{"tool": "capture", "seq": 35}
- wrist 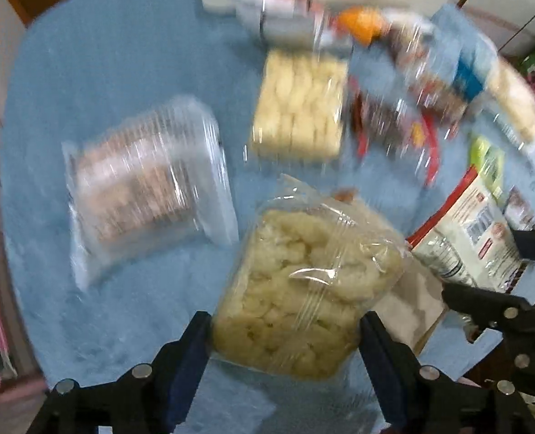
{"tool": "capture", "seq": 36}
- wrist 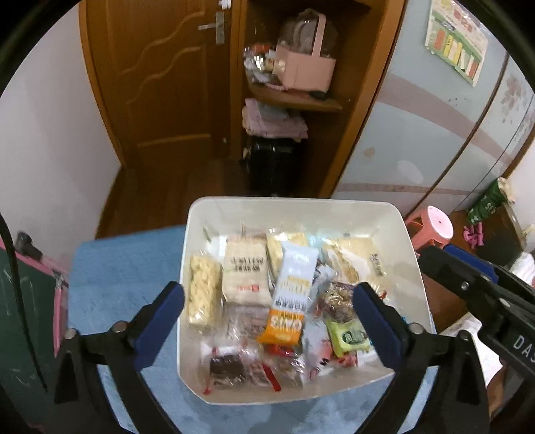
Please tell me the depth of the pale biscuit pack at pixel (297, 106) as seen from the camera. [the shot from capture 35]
approx. 6.6 inches
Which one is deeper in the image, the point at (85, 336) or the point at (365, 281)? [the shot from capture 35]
the point at (85, 336)
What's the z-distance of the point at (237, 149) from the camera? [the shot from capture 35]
approx. 7.4 inches
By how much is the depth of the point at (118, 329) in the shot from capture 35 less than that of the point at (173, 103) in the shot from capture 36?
31.6 inches
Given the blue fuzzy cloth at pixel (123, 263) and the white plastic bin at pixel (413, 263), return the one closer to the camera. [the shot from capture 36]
the white plastic bin
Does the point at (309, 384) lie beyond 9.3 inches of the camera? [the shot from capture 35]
no
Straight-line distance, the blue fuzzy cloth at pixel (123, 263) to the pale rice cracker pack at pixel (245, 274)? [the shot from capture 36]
approx. 8.5 inches
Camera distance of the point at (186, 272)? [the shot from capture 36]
approx. 8.5 inches
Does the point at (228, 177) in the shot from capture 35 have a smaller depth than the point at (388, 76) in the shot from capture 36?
yes
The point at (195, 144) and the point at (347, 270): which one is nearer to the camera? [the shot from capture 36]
the point at (347, 270)
